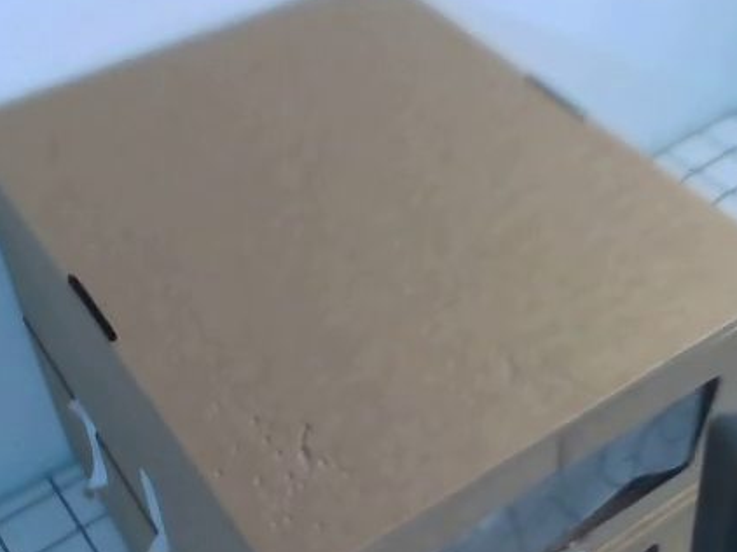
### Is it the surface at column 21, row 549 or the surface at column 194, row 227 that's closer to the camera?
the surface at column 194, row 227

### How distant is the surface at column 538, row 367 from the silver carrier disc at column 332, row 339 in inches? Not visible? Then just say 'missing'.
missing

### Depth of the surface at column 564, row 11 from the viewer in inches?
32.4 inches

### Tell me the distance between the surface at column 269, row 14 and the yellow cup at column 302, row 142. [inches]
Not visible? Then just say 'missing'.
missing

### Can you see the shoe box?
yes

